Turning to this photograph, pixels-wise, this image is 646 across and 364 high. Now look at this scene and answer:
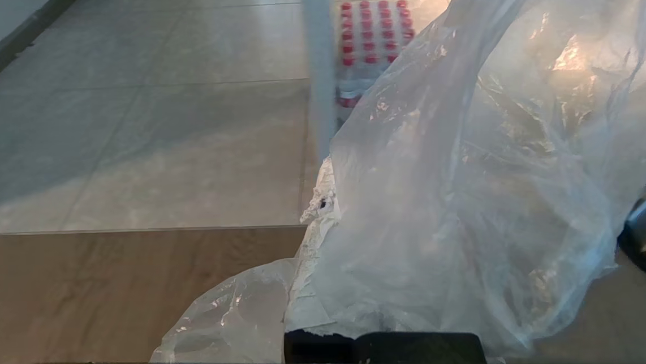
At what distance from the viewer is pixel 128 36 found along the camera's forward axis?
5.202ft

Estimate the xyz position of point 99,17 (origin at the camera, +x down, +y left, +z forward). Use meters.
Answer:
(-0.770, 1.052, 1.714)

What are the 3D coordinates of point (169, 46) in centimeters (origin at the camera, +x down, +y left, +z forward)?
(-56.0, 63.6, 150.9)

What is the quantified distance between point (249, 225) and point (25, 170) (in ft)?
2.397

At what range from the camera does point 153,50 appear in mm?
1495

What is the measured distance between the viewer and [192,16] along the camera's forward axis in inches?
65.99

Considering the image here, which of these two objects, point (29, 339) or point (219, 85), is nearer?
point (29, 339)

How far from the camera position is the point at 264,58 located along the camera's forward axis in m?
1.412

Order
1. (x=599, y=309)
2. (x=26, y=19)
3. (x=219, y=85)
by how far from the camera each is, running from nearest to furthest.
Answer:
(x=599, y=309) → (x=219, y=85) → (x=26, y=19)

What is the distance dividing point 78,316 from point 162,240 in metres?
0.223

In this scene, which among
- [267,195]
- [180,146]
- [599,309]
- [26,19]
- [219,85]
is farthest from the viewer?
[26,19]

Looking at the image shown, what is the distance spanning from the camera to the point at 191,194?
98.6 cm

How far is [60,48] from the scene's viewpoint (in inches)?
60.95

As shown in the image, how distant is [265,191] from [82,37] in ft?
4.210

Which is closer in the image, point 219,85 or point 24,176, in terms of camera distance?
point 24,176

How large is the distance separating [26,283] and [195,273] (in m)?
0.393

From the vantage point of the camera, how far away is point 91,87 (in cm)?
134.6

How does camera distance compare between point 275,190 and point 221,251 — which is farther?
point 275,190

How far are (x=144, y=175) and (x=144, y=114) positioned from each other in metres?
0.288

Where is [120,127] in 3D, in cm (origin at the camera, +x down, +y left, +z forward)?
(-17.7, 65.6, 118.3)

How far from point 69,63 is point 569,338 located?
185.3 cm

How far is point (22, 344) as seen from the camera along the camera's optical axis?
29.89 inches

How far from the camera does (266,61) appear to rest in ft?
4.570
